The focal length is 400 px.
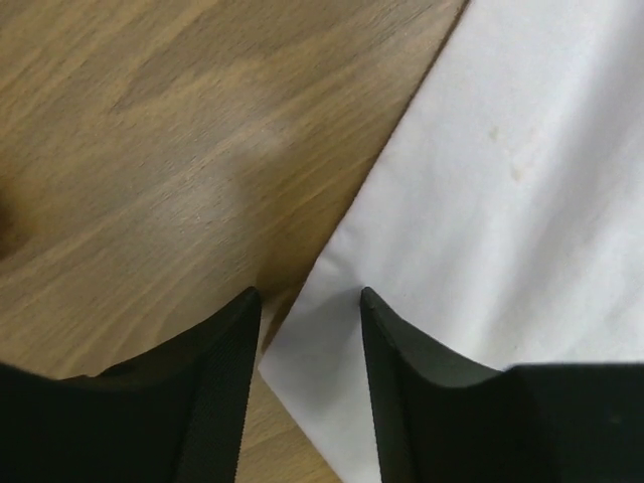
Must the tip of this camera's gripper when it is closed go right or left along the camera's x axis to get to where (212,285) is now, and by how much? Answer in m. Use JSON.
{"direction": "left", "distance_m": 0.037}

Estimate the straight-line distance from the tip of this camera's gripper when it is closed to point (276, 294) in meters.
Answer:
0.013

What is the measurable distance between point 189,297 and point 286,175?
61mm

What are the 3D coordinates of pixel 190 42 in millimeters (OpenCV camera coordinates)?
(-43, -65, 126)

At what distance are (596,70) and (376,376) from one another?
12.7 centimetres

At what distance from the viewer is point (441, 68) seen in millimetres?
129

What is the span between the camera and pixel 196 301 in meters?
0.154

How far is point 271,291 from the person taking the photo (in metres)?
0.153

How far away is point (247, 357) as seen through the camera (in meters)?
0.113

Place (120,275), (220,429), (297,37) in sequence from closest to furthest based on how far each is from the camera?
1. (220,429)
2. (297,37)
3. (120,275)

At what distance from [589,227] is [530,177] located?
0.033 m

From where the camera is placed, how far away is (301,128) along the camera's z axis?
0.135 metres

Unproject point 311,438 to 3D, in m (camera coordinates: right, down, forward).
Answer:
(-0.006, 0.086, 0.176)

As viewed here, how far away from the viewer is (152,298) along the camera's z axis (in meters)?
0.153

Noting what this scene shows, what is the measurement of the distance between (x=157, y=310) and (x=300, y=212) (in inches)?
2.72

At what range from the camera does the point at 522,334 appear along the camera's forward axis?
0.529 feet

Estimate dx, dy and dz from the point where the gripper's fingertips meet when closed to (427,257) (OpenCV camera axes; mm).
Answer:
(45, -15, 1)

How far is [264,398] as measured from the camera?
0.169 meters

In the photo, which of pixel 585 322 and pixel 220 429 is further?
pixel 585 322

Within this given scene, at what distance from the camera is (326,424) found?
174 mm

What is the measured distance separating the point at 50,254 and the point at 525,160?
178mm

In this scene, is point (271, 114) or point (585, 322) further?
point (585, 322)

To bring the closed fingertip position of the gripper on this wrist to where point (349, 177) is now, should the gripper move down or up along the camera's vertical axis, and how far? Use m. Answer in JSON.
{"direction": "up", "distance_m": 0.043}

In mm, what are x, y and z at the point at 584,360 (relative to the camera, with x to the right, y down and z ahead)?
(109, 48, 164)

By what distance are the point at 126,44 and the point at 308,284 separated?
102 millimetres

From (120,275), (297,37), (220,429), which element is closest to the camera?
(220,429)

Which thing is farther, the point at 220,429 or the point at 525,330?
the point at 525,330
